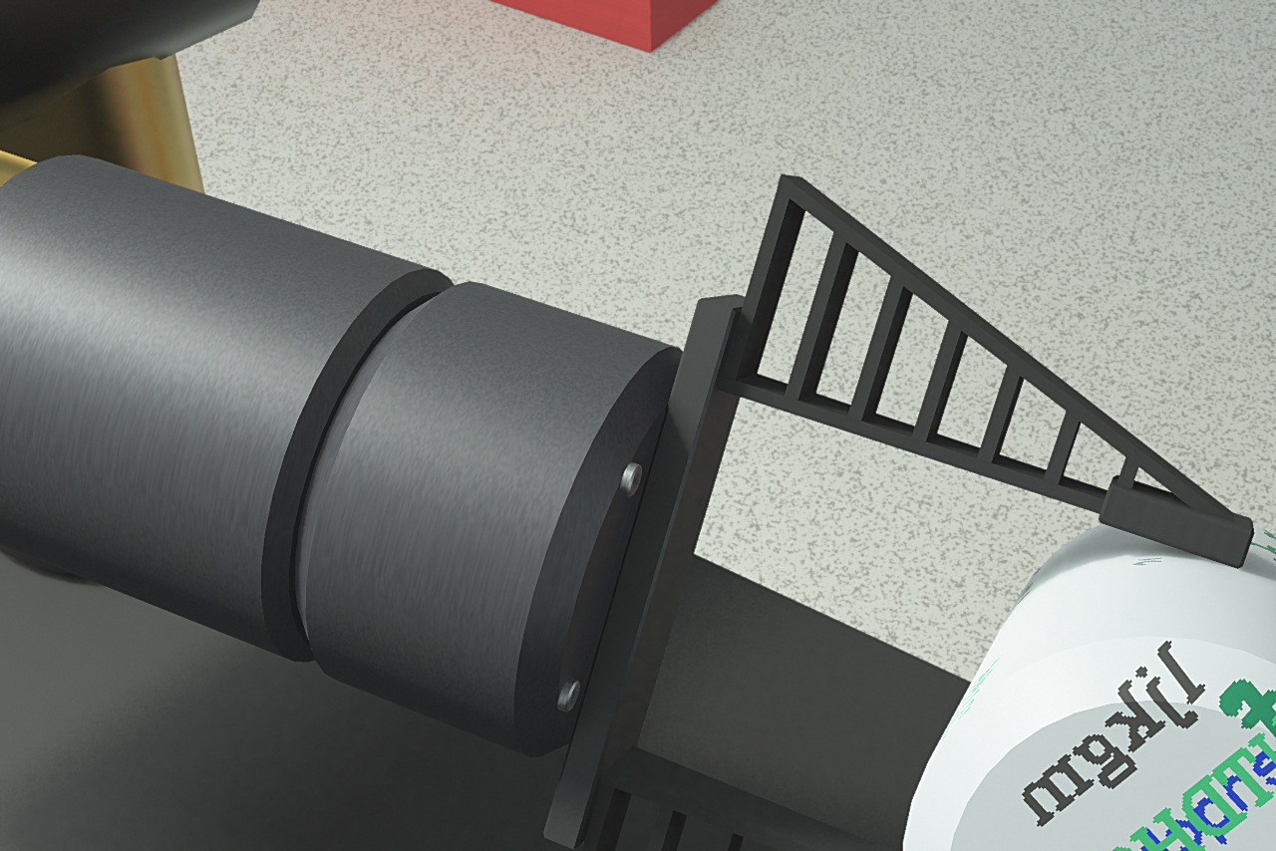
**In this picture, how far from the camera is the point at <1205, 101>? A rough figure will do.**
Around 187 centimeters

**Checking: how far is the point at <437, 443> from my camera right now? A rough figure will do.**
Around 26 centimeters

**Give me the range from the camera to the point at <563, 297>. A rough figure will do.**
Around 165 centimeters

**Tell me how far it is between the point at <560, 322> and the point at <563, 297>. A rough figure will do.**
Around 137 centimeters

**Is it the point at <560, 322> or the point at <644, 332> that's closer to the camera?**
The point at <560, 322>

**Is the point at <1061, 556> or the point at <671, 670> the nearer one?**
The point at <1061, 556>

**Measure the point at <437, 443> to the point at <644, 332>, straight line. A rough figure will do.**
Around 135 centimeters

